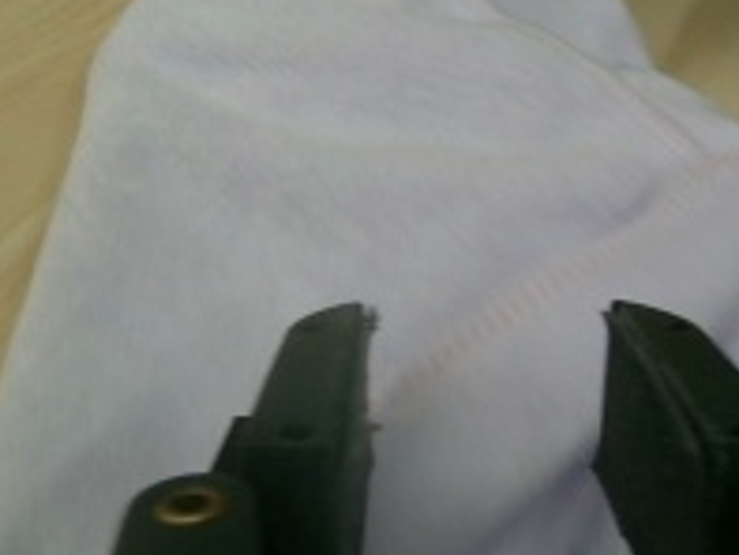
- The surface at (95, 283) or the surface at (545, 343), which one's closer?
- the surface at (545, 343)
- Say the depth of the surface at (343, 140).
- around 17.3 centimetres
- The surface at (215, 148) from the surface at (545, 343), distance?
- around 8.3 centimetres
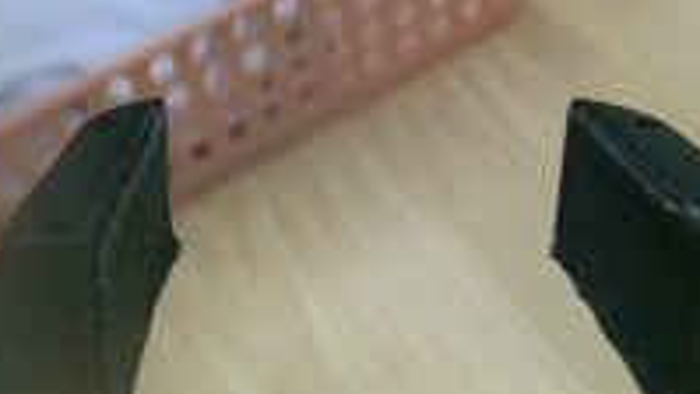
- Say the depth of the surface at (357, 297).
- around 26.3 centimetres
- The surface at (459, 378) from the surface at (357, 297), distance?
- around 4.2 centimetres
